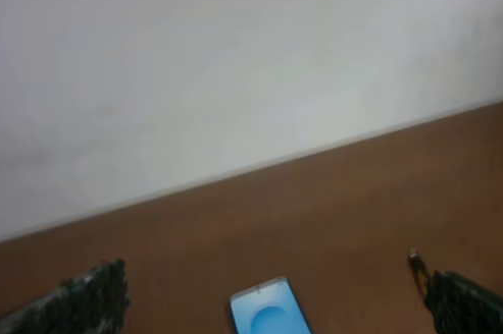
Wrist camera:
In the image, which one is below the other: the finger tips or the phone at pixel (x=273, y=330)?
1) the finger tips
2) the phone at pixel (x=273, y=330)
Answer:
2
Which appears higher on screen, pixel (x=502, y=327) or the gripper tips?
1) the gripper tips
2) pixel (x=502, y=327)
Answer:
1
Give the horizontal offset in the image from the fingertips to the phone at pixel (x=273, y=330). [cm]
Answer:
left by 1.1 centimetres
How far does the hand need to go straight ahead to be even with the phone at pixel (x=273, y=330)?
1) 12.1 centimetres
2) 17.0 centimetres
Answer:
2
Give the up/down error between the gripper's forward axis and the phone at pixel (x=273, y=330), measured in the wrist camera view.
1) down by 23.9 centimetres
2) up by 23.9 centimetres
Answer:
1
